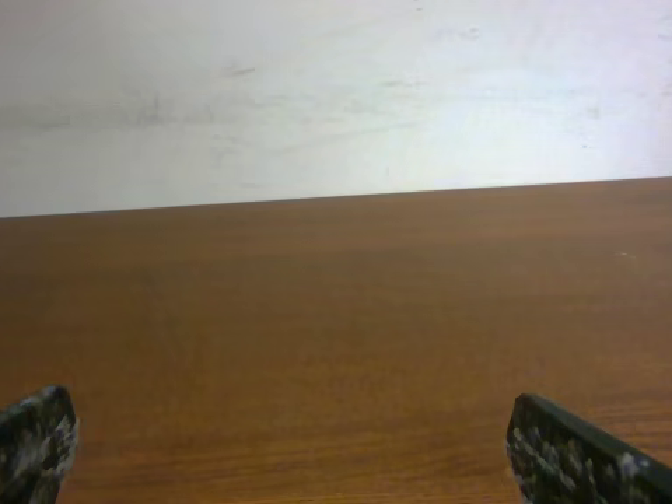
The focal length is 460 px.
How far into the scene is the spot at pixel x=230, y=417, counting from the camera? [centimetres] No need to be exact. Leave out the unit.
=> 30
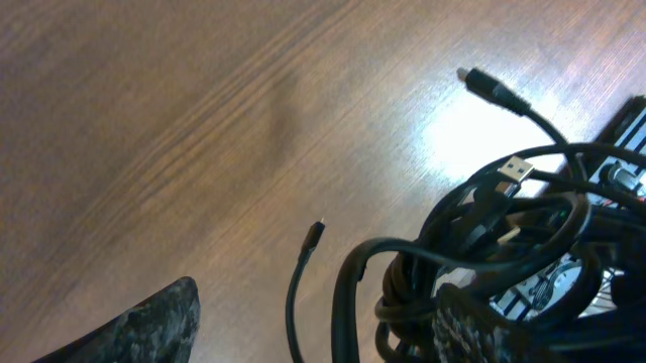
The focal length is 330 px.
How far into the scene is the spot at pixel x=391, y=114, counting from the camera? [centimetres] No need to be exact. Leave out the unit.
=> 35
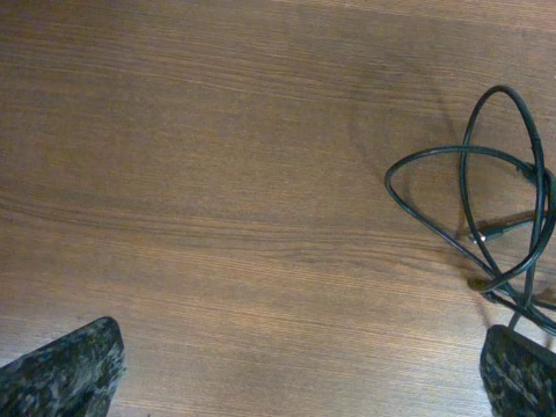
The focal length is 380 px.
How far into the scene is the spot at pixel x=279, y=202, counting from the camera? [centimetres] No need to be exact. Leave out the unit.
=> 40
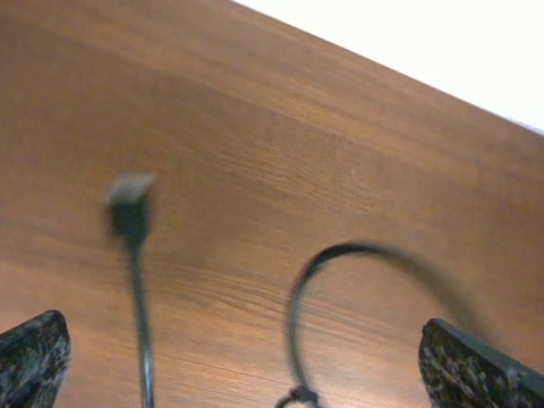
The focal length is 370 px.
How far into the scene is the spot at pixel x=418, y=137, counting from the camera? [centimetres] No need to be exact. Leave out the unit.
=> 59
